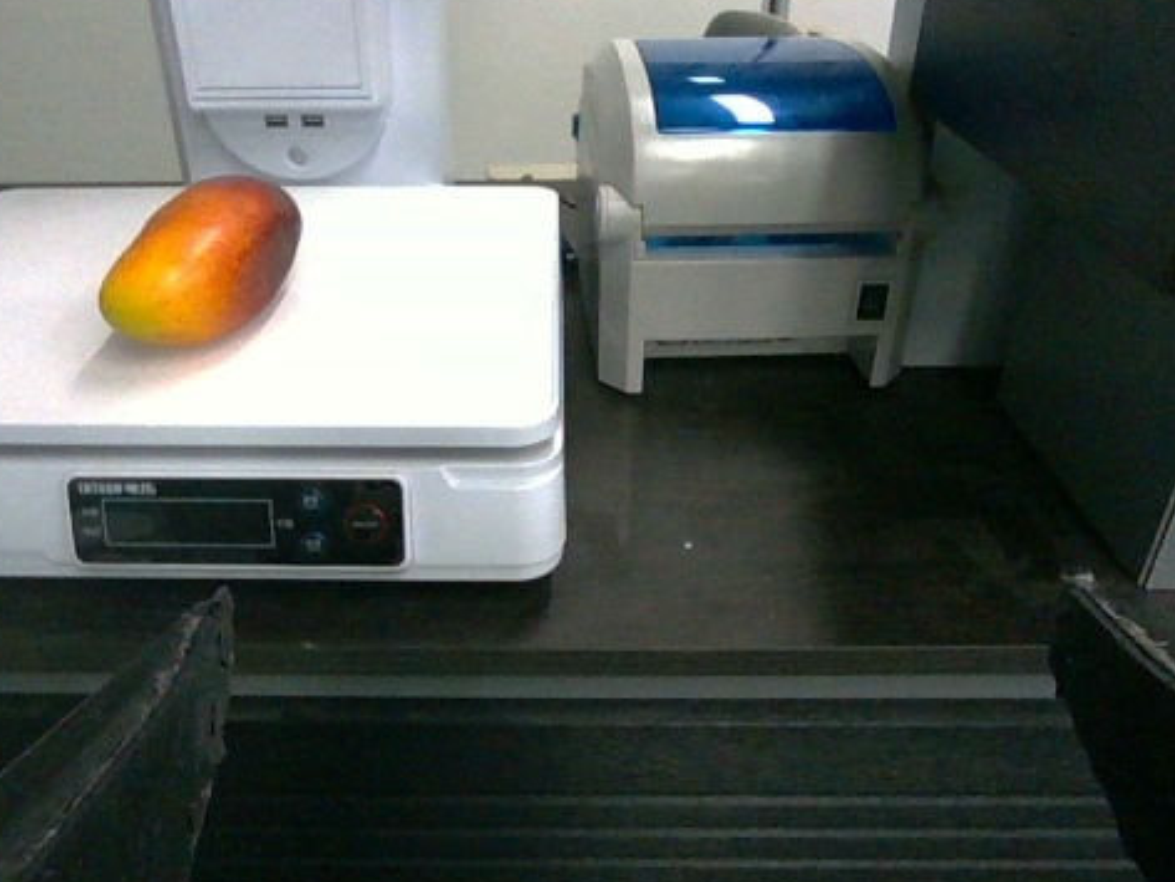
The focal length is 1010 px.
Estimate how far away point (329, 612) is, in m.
0.41
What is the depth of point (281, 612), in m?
0.41
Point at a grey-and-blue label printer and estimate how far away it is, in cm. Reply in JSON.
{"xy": [748, 207], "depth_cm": 51.4}
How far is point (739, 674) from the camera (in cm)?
41.0
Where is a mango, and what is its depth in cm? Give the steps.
Pixel: (204, 259)
Edges: (149, 219), (262, 312)
Size in the image = √((262 - 149)² + (312 - 219)²) = 146 px
True size ≈ 6.0 cm
Distance = focal length × true size / size in the image = 1010 × 6.0 / 146 = 41.5 cm
